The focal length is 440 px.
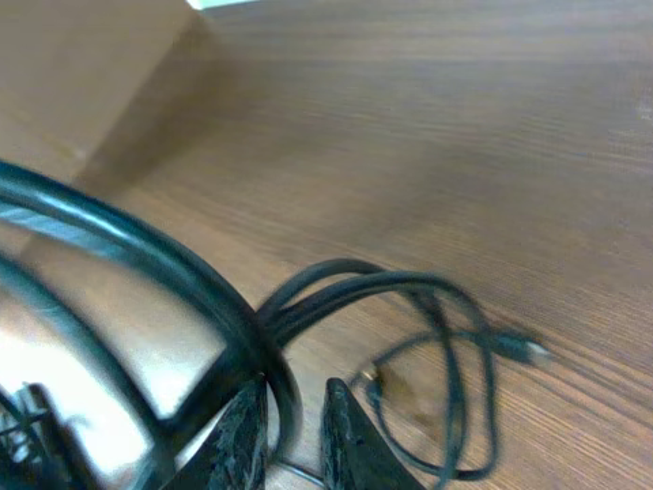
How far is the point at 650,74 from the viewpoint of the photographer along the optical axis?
1.192ft

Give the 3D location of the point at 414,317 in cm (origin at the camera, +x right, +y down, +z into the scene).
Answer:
(7.1, 5.9, 36.7)

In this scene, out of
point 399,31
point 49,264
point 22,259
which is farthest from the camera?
point 22,259

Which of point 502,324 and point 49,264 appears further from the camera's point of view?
point 49,264

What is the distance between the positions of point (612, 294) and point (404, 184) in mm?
198

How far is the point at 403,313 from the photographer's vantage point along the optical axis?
373mm

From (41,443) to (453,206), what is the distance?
0.53 m

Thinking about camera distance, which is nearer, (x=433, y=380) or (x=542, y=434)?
(x=542, y=434)

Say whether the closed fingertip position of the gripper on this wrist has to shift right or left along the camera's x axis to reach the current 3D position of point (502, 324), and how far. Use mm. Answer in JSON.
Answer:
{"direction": "right", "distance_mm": 134}

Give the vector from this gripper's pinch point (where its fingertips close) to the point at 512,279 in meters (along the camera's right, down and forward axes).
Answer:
(0.146, -0.008, 0.247)

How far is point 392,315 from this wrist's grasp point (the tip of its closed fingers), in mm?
291

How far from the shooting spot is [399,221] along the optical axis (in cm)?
42.0

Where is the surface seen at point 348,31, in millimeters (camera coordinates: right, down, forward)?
(31, -296, 614)

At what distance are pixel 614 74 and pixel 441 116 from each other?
0.477ft

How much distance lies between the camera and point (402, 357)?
1.169 feet

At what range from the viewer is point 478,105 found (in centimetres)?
43.8

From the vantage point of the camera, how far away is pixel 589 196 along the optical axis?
342mm

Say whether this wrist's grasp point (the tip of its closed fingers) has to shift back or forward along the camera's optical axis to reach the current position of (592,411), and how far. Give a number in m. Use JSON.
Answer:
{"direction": "forward", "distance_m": 0.185}

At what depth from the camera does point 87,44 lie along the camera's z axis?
0.84 metres

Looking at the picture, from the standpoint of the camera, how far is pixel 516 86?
0.42 m

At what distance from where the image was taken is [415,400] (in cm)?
33.5

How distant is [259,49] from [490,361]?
621 millimetres

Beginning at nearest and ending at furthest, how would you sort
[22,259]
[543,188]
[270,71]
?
[543,188] < [270,71] < [22,259]

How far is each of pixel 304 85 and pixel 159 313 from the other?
361mm

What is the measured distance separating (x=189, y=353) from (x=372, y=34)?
0.46 meters

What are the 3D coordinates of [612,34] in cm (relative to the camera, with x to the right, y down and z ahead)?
(25.0, -18.4, 39.8)
